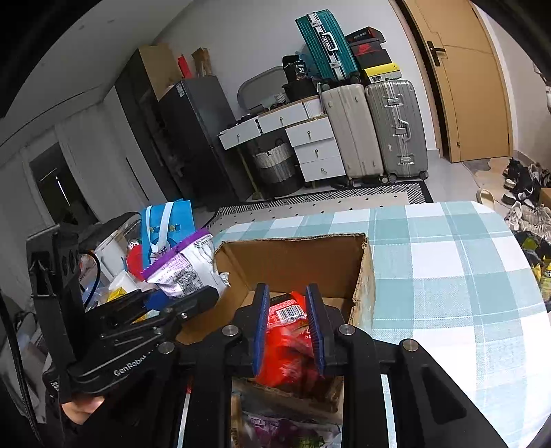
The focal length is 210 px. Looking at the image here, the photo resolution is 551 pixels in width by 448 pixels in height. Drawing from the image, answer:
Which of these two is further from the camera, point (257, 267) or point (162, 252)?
point (162, 252)

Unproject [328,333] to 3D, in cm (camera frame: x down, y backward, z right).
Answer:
(3.6, -7.5, 1.7)

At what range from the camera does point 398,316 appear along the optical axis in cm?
21.1

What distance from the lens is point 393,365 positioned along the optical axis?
0.202ft

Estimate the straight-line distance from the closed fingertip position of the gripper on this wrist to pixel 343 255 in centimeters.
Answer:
10.6

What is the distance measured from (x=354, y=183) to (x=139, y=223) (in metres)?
1.852

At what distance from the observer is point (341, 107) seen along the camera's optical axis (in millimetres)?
1231

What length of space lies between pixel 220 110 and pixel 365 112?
4.740 ft

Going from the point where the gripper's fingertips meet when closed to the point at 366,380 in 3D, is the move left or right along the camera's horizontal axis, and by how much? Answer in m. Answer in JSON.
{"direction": "right", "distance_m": 0.023}

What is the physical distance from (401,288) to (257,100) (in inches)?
85.13

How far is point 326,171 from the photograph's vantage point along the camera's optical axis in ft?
5.364

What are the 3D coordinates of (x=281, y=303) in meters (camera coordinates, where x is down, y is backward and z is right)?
(0.080, -0.255, -0.004)

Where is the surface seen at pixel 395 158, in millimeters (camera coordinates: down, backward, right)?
(-579, -1288, 785)

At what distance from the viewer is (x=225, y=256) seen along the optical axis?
290 millimetres

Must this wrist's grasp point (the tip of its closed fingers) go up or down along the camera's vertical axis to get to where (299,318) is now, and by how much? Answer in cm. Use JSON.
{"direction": "down", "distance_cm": 5.6}

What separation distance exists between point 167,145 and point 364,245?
271.6 centimetres

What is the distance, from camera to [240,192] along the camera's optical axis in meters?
2.112

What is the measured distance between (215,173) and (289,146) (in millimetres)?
799

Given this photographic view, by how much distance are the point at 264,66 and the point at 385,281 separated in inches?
85.57

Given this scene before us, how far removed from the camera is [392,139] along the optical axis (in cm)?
121.1

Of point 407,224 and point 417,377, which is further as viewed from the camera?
point 407,224

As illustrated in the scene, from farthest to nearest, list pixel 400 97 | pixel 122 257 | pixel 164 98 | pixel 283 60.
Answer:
pixel 164 98 > pixel 283 60 > pixel 400 97 > pixel 122 257

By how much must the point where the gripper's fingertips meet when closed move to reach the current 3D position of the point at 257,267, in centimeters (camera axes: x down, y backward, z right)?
(0.3, -16.0, -4.0)

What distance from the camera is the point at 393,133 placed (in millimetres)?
1181

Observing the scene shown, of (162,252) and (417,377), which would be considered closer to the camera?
(417,377)

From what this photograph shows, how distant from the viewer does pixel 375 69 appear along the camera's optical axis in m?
1.025

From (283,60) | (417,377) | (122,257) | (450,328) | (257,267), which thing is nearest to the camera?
(417,377)
